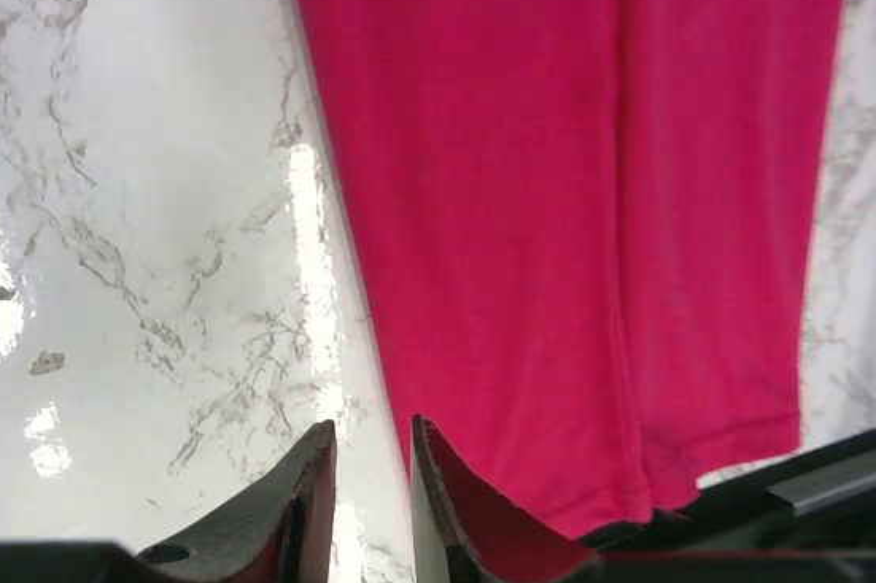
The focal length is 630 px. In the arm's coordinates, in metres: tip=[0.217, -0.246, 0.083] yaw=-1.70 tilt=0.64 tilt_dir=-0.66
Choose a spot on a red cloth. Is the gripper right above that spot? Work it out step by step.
Red cloth: pixel (558, 215)
Where the gripper would land: (291, 343)
Offset right in the image ≈ 0.105 m
Offset up in the image ≈ 0.040 m
Image right, in the arm's axes = (cos(yaw), sin(yaw)) = (cos(-1.70), sin(-1.70)) = (-0.129, -0.992)
Image up, in the arm's axes = (-sin(yaw), cos(yaw)) = (0.992, -0.129)
Move = offset right × image right + offset up × image up = 0.105 × (-0.129, -0.992) + 0.040 × (0.992, -0.129) = (0.026, -0.109) m
Target = tip + move = (0.217, -0.246) + (0.026, -0.109) = (0.243, -0.355) m
Length of the move = √(0.026² + (-0.109)²) = 0.112 m
Lined up (within 0.02 m)? 0.112 ≥ 0.02, so no
